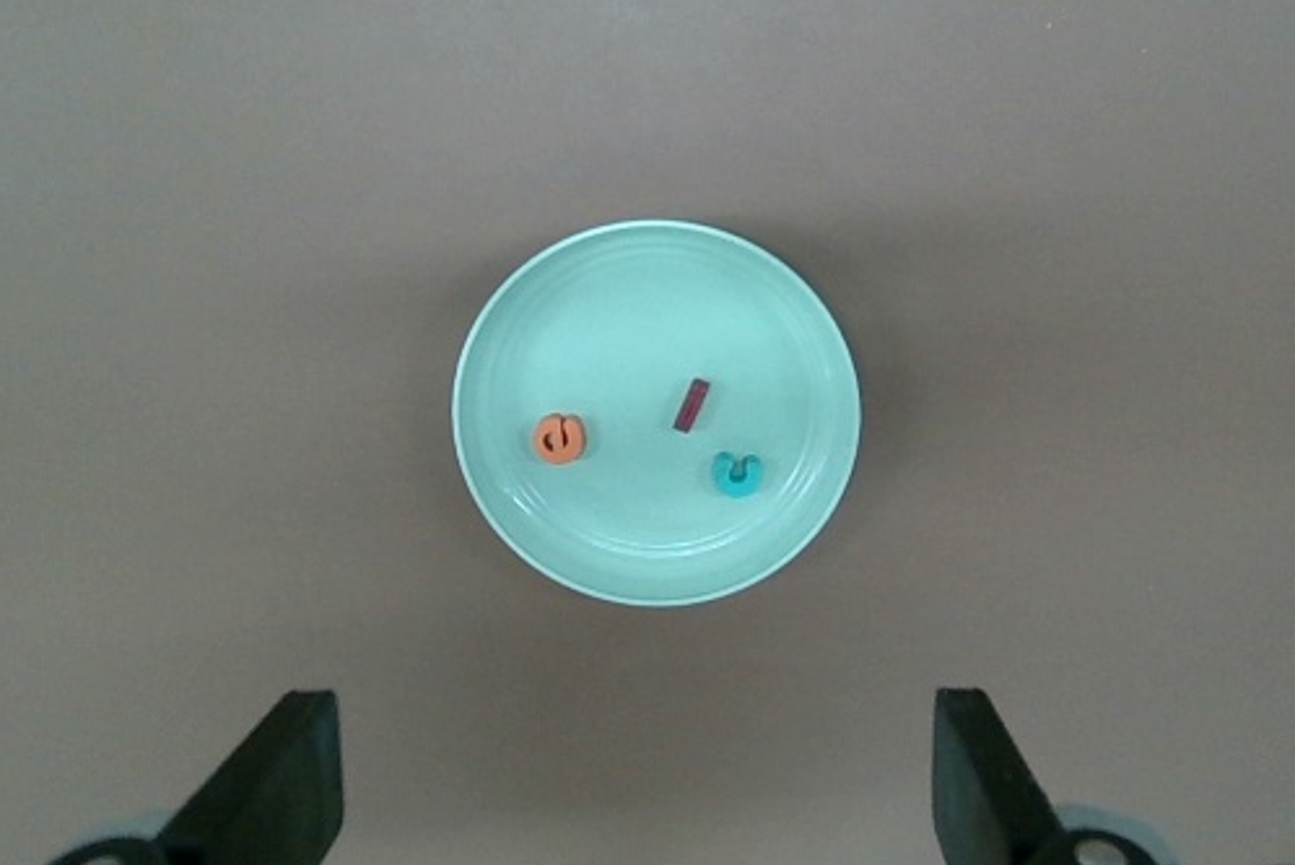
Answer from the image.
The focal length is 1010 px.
Input: Check whether the width of the blue plate located at [600, 331] is under 10cm.
Output: Nope.
